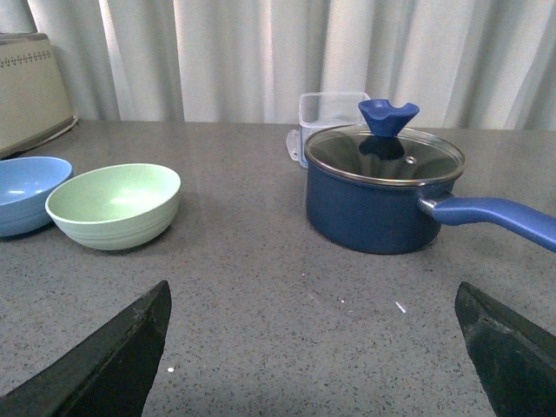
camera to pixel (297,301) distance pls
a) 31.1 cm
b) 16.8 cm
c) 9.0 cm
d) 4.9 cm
a
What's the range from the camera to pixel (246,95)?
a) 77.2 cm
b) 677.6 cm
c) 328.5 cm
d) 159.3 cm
a
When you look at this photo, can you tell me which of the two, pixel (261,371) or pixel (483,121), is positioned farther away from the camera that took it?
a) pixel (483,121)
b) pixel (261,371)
a
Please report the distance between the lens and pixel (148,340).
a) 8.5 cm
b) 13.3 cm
a
